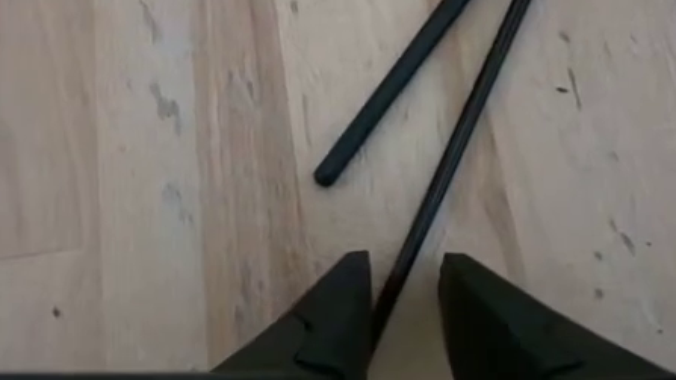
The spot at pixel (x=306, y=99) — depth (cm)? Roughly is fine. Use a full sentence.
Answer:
The distance from the camera to the spot at pixel (x=306, y=99) is 10 cm.
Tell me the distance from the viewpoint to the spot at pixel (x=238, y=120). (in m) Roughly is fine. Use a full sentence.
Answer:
The camera sees the spot at pixel (x=238, y=120) at a depth of 0.09 m.
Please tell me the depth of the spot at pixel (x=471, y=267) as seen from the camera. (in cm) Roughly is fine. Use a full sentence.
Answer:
The depth of the spot at pixel (x=471, y=267) is 8 cm.
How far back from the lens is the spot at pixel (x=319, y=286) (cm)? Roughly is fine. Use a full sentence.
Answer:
The spot at pixel (x=319, y=286) appears at a camera distance of 7 cm.
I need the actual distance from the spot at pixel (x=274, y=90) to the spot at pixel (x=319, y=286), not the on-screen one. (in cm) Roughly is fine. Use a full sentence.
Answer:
The segment joining the spot at pixel (x=274, y=90) and the spot at pixel (x=319, y=286) has a length of 4 cm.
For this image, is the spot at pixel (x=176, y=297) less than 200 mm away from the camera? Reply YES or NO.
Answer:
YES.
